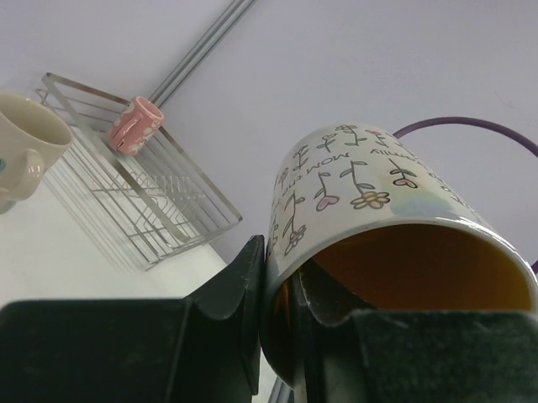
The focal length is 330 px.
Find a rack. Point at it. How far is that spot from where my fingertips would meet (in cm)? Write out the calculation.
Where the fingertips would meet: at (275, 244), depth ~ 14.9 cm
Rack: at (171, 201), depth ~ 84.0 cm
Ahead = object depth - fingertip depth = 84.0 - 14.9 = 69.1 cm
Right of the fingertips ~ -26.3 cm
Down from the fingertips ~ -2.0 cm
Distance = sqrt(ahead**2 + right**2 + down**2) = sqrt(69.1**2 + (-26.3)**2 + (-2.0)**2) = 74.0 cm
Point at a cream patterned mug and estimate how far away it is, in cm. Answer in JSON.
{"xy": [359, 207], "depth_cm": 10.1}
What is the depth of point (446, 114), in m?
0.753
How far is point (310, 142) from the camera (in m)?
0.172
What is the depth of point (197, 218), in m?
0.857
